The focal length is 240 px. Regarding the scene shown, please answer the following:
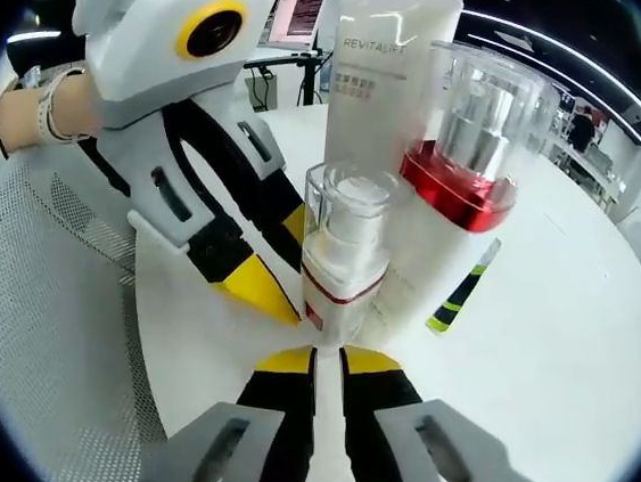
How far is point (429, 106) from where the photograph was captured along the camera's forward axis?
67 millimetres

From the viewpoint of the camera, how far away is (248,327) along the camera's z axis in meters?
0.156

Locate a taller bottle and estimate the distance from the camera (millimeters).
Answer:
[466,149], 56 millimeters

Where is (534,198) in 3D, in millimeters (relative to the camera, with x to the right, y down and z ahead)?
(407, -81, 319)

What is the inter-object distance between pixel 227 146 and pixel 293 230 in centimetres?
5.7

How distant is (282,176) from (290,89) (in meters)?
1.983

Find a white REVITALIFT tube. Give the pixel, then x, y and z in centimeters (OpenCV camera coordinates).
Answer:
(385,70), at (2.3, -6.3, 7.0)

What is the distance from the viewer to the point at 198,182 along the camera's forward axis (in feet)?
0.313

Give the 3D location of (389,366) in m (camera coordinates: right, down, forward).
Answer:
(0.027, 0.049, 0.082)

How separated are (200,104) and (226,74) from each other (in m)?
0.019

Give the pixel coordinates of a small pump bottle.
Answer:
[343,256]

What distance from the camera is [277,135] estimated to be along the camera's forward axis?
376mm

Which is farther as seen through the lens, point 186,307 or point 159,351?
point 186,307

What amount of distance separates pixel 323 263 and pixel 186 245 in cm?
5.6

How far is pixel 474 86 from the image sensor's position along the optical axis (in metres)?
0.045

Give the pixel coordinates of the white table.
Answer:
(561, 343)

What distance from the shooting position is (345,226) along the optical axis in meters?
0.068

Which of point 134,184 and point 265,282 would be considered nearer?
point 134,184

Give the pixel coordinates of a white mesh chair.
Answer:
(50, 310)

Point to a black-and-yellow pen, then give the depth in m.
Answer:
[466,292], 0.179 m

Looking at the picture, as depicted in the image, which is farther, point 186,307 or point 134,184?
point 186,307

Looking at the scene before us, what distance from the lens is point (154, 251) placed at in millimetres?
196

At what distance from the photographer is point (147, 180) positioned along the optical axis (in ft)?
0.252
